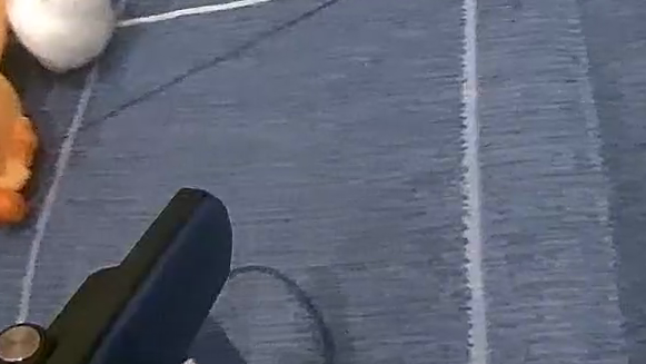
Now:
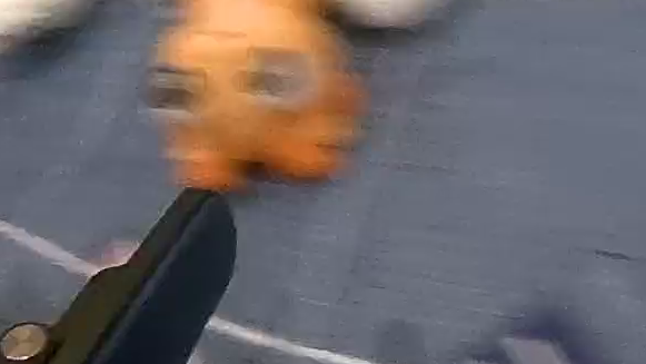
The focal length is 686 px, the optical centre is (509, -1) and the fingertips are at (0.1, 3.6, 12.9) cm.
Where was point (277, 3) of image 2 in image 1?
out of view
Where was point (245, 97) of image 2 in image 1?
out of view
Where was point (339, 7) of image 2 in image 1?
[13, 54]
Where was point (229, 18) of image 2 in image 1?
out of view
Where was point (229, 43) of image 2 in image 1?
out of view
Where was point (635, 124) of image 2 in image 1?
[281, 133]
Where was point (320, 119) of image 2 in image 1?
out of view
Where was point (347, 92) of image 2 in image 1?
[25, 136]
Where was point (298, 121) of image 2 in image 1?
out of view
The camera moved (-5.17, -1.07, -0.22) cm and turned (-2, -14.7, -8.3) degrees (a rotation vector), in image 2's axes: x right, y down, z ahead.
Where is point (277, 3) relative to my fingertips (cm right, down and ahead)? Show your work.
Match in image 1: out of view, so can't triangulate
Depth by eye ≈ 18.6 cm
Right of the camera ≈ -6.6 cm
Down from the camera ≈ 0.1 cm
Offset = (right, down, depth) − fingertips = (-6.6, 0.1, 18.6) − (0.1, 3.6, 12.9) = (-6.7, -3.5, 5.7) cm
Between the fingers? no
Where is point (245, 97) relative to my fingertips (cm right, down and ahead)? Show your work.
Match in image 1: out of view, so can't triangulate
Depth by eye ≈ 17.0 cm
Right of the camera ≈ -7.0 cm
Down from the camera ≈ 2.6 cm
Offset = (right, down, depth) − fingertips = (-7.0, 2.6, 17.0) − (0.1, 3.6, 12.9) = (-7.1, -1.0, 4.1) cm
Between the fingers? no
